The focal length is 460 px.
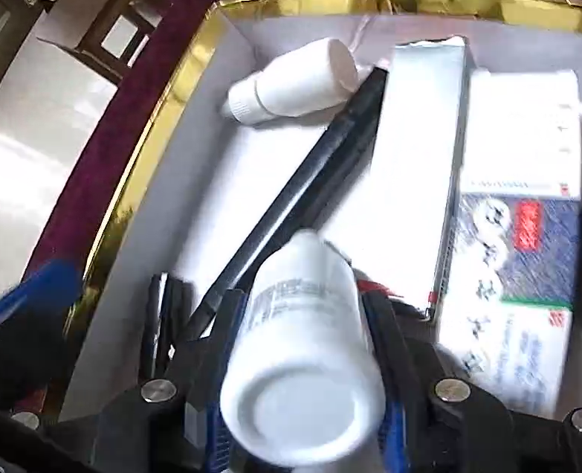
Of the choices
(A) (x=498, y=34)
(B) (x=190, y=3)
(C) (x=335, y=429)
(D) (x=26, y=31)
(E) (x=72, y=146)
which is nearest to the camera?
(C) (x=335, y=429)

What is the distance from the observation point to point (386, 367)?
9.3 centimetres

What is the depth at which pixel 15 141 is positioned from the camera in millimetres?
1934

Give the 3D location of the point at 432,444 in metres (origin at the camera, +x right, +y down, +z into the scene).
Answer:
(0.025, 0.038, 0.074)

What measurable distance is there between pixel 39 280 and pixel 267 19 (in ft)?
0.433

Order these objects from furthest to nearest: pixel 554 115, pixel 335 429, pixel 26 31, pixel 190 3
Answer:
pixel 26 31 > pixel 190 3 > pixel 554 115 > pixel 335 429

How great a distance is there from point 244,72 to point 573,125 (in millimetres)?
138

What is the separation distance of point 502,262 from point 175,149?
0.134 meters

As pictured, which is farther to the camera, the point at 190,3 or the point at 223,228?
the point at 190,3

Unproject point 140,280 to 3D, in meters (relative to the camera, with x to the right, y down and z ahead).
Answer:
(-0.064, 0.019, 0.188)

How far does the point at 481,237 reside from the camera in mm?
108

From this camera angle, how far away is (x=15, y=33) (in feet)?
7.363

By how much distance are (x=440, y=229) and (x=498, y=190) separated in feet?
0.059

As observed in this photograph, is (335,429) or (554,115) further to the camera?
(554,115)

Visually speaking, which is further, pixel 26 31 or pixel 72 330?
pixel 26 31

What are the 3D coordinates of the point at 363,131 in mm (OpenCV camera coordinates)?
(25, -37, 157)

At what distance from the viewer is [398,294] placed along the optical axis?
117 mm

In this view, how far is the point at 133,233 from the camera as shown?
18.0 centimetres

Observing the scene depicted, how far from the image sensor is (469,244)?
0.109 metres

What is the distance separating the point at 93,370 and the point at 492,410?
0.534 ft

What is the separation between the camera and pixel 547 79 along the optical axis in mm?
109

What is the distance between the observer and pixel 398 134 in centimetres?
12.8

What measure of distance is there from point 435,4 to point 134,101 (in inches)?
6.98
